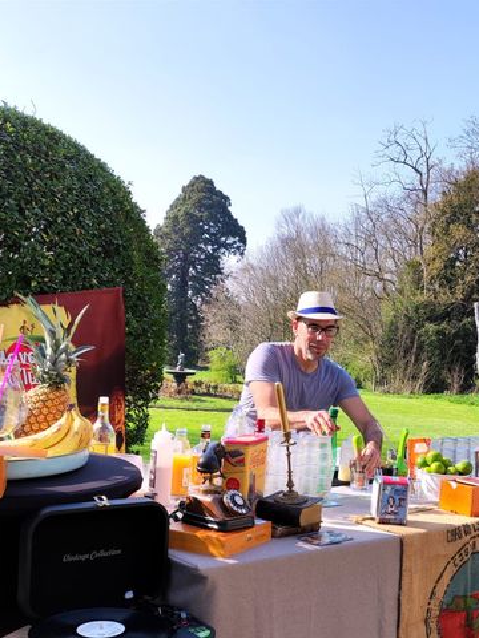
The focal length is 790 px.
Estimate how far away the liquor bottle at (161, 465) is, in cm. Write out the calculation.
Endpoints: (164, 423), (162, 504)
Physical size: about 25.5 cm
Size in pixels = sqrt((164 - 162)^2 + (504 - 423)^2) = 81 px
Depth = focal length * physical size / size in pixels = 790 * 25.5 / 81 = 248.7 cm
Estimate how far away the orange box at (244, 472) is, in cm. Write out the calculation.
Endpoints: (254, 433), (252, 504)
Physical size: about 21.1 cm
Size in pixels = sqrt((254 - 252)^2 + (504 - 433)^2) = 71 px
Depth = focal length * physical size / size in pixels = 790 * 21.1 / 71 = 234.8 cm
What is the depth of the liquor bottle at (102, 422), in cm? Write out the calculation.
Endpoints: (104, 396), (104, 454)
Physical size: about 20.0 cm
Size in pixels = 454 - 396 = 58 px
Depth = focal length * physical size / size in pixels = 790 * 20.0 / 58 = 272.4 cm
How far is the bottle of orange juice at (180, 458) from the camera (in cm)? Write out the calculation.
Endpoints: (184, 428), (180, 497)
Physical size: about 21.9 cm
Size in pixels = sqrt((184 - 180)^2 + (497 - 428)^2) = 69 px
Depth = focal length * physical size / size in pixels = 790 * 21.9 / 69 = 250.7 cm
